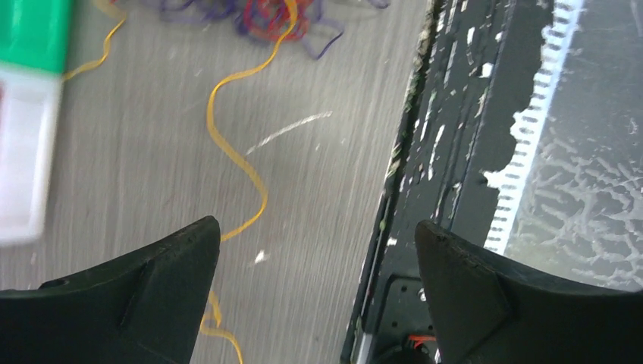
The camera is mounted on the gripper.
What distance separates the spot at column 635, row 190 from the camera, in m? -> 0.338 m.
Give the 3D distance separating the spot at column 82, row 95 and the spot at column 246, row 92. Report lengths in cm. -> 12.6 cm.
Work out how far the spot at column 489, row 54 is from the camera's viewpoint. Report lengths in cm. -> 28.8 cm.
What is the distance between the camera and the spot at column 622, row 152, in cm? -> 32.6 cm.
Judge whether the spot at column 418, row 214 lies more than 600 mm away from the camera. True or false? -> False.
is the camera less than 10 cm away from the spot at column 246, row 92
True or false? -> False.
